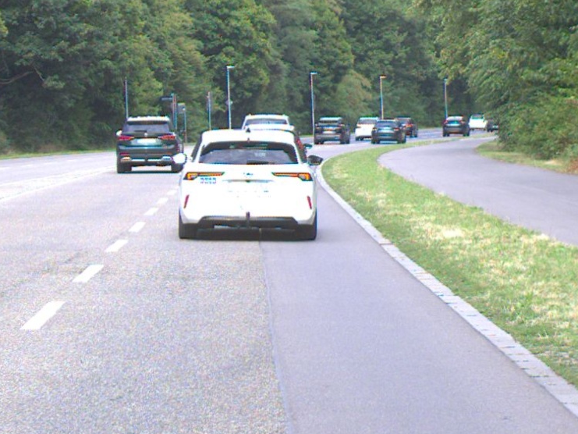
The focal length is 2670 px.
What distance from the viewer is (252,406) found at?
47.0ft

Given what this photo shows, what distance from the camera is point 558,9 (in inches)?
3126

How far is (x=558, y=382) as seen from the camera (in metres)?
16.0

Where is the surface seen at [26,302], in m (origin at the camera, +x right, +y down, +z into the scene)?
(-2.14, 0.70, 21.85)

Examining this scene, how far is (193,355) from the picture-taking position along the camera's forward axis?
1720 centimetres

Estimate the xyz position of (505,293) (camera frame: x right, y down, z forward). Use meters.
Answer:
(1.89, 0.67, 23.47)

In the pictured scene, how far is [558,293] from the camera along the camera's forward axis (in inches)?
917

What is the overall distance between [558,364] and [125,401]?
12.3 ft

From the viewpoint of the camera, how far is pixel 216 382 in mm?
15429

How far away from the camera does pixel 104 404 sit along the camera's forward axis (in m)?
14.3

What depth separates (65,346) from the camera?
1768cm

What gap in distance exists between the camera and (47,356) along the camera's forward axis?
1699 cm

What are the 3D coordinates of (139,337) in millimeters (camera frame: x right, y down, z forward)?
(-1041, 832, 18549)
